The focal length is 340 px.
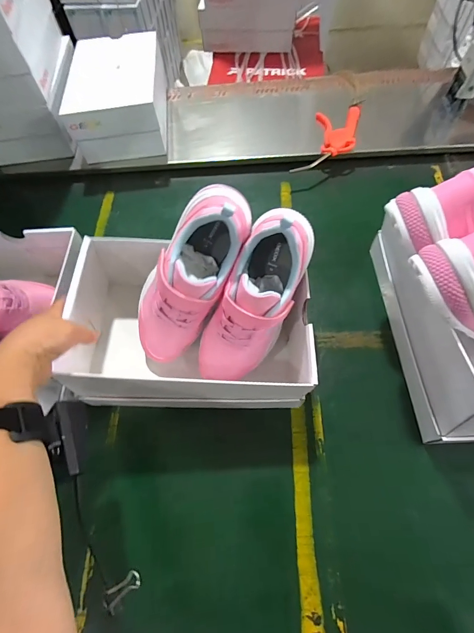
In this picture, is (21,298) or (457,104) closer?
(21,298)

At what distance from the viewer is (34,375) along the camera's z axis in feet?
1.013

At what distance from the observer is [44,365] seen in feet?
1.063

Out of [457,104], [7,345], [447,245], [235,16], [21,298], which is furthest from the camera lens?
[235,16]

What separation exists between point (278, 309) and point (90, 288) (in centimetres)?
26.9

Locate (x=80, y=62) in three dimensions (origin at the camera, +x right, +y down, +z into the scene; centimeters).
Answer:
(-32.0, -52.0, 68.7)

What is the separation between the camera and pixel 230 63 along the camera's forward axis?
1100 millimetres

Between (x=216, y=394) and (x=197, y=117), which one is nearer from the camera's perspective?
(x=216, y=394)

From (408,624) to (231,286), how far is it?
0.411m

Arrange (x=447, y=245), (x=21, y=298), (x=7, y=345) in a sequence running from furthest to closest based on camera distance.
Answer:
(x=21, y=298), (x=447, y=245), (x=7, y=345)

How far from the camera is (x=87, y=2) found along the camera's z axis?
1512 millimetres

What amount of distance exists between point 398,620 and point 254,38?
4.741 feet

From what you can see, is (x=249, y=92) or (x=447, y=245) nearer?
(x=447, y=245)

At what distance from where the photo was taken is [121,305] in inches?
20.93

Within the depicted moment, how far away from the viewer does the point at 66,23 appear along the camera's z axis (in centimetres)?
157.1

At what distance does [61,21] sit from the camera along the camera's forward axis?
158.3 centimetres

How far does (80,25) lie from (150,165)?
145.7cm

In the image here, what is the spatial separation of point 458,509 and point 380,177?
0.598 metres

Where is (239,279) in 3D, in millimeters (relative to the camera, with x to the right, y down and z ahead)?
(3, -39, 360)

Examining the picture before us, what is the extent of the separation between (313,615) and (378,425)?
0.226 metres

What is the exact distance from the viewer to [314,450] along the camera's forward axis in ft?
1.430

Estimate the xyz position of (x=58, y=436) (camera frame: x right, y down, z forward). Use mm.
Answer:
(-158, 106, 297)

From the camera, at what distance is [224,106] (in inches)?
31.30
